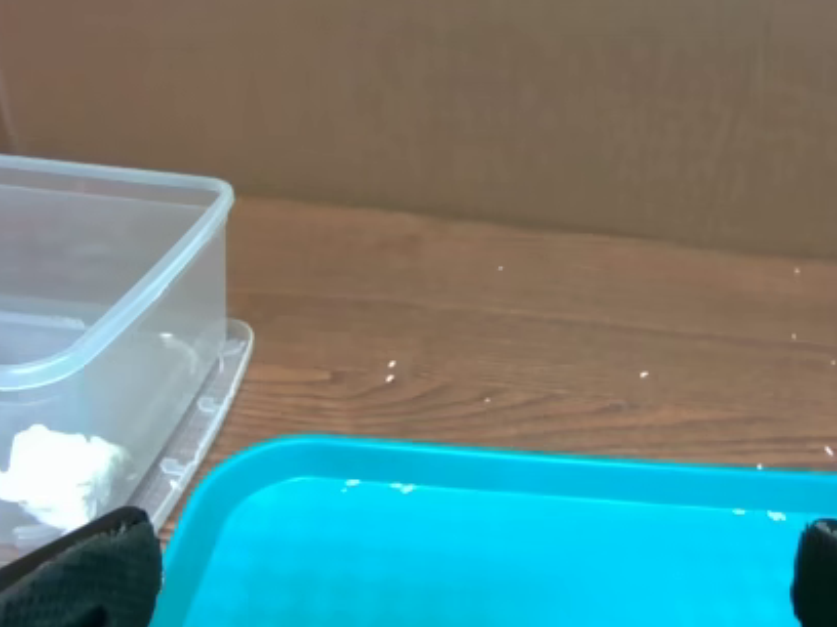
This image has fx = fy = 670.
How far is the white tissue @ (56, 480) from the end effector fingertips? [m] 0.222 m
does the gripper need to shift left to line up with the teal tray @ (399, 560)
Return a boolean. True
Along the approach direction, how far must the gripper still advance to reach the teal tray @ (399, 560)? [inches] 5.4 in
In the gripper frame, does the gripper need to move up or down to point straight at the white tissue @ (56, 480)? Down
